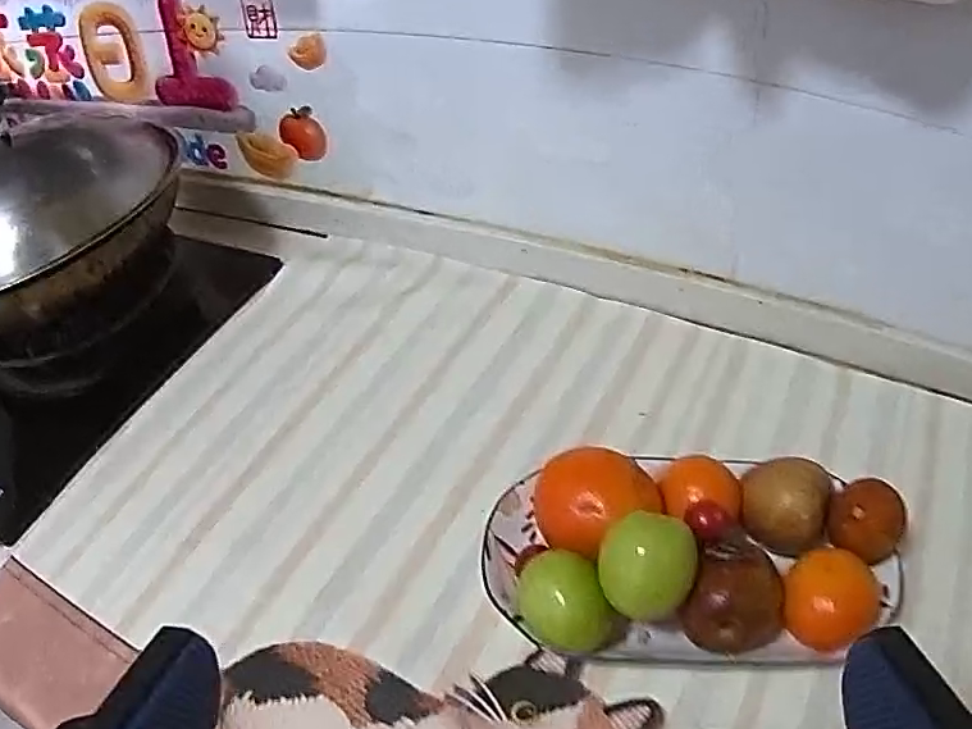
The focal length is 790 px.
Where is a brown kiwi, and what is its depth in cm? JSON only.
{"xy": [785, 505], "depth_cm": 47.2}
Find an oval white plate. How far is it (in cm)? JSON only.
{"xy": [894, 604], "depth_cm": 45.2}
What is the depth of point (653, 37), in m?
0.538
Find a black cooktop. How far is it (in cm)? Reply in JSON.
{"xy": [49, 409], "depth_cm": 63.7}
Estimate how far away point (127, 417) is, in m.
0.630
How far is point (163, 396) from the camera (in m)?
0.646
